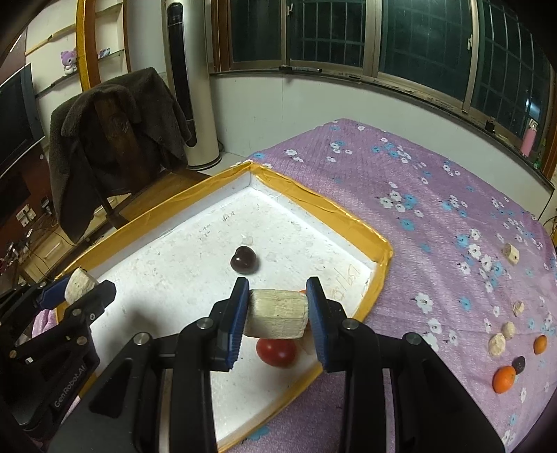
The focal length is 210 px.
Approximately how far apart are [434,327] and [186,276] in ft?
0.850

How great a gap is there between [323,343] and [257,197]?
0.774 feet

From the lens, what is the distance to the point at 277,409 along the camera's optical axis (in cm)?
9.6

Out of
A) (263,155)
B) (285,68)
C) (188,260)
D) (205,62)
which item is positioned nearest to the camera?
(188,260)

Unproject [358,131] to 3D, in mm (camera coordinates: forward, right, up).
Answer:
(476, 211, 251)

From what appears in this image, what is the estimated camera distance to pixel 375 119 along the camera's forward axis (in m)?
0.995

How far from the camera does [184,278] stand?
0.197 m

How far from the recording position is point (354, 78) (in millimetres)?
913

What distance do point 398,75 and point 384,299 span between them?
4.278 ft

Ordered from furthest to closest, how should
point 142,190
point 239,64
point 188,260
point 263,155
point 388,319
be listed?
point 239,64, point 142,190, point 263,155, point 188,260, point 388,319

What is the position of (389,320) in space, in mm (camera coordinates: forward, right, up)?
(169, 108, -86)

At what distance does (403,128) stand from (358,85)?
0.342 metres

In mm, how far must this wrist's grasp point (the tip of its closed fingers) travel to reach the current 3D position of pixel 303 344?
69

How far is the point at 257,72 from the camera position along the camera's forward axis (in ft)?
4.057

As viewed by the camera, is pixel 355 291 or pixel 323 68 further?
pixel 323 68

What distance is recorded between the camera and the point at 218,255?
0.717ft

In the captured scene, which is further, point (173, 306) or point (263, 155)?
point (263, 155)

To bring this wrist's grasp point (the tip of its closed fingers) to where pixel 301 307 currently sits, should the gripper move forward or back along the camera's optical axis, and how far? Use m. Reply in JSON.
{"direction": "back", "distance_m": 0.026}

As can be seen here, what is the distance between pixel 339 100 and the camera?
1.055 meters

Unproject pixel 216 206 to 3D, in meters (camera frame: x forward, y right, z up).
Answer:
(0.269, -0.077, 0.031)

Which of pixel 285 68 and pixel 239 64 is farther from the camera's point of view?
pixel 239 64

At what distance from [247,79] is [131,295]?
1652 mm

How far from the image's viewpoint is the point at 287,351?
0.445 ft

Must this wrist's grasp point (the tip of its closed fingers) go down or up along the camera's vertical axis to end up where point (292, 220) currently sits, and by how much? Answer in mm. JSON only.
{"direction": "up", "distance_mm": 48}

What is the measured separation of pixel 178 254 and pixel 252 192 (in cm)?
13.0

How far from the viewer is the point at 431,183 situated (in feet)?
1.103

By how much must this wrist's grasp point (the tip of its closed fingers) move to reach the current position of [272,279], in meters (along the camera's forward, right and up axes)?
(0.073, -0.004, -0.011)
